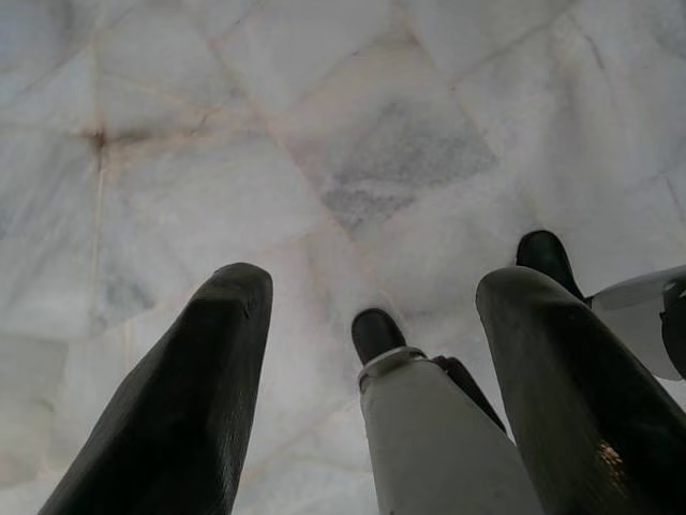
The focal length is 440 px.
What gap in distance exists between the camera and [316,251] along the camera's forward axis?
0.673 metres

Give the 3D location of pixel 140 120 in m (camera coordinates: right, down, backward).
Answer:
(-0.322, -0.211, -0.677)

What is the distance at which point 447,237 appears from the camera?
66.4 cm

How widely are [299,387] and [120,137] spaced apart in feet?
1.574

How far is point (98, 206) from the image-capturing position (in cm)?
68.3

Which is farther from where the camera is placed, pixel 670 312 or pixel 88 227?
pixel 88 227

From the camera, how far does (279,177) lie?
26.40 inches

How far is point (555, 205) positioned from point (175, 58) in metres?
0.624

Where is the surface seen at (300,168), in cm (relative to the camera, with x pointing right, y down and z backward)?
(-7.2, -13.4, -66.9)

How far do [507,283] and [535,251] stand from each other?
1.968ft

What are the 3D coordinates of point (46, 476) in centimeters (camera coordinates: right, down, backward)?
(-48.5, 35.5, -70.1)

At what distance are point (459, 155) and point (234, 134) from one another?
0.345m

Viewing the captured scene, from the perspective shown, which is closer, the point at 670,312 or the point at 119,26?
the point at 670,312

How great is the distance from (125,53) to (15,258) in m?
0.368

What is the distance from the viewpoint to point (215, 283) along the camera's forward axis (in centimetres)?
8.6

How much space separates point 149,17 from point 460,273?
2.035 feet

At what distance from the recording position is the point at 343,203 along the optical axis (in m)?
0.668

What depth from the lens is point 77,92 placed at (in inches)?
26.80

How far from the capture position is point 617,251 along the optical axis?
2.158 feet

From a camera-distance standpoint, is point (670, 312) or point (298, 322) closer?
point (670, 312)

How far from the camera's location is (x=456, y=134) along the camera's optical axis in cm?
65.8
